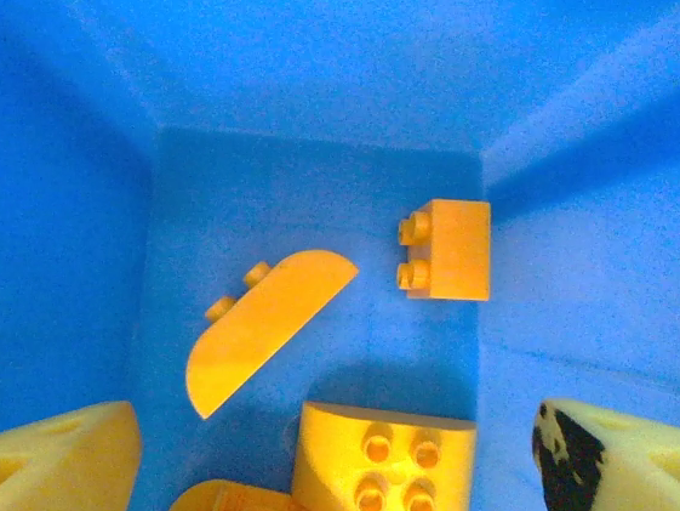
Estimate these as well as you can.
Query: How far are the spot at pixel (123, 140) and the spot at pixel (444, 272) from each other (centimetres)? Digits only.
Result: 10.6
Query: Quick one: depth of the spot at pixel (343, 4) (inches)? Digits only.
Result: 4.1
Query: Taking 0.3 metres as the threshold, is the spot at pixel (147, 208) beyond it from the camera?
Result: No
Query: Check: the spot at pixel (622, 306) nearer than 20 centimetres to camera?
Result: Yes
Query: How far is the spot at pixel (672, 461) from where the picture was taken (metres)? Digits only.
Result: 0.071
